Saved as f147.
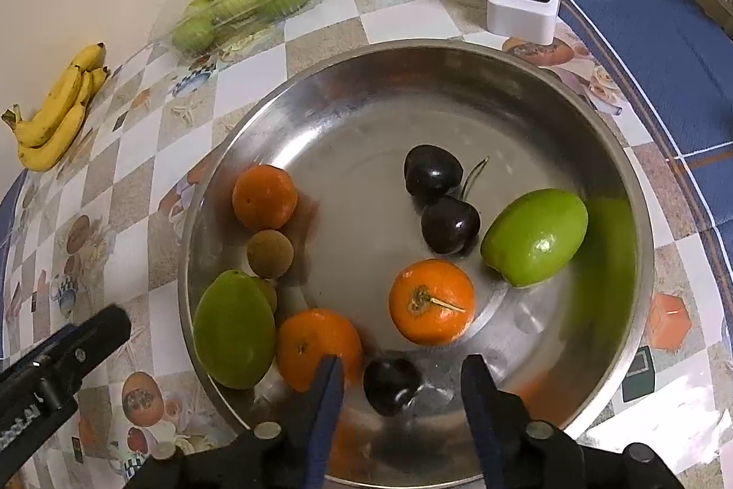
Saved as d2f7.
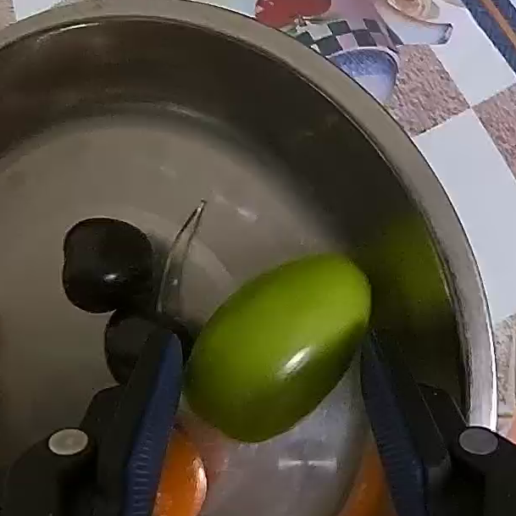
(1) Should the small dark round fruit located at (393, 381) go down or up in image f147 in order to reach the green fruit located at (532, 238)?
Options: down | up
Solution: up
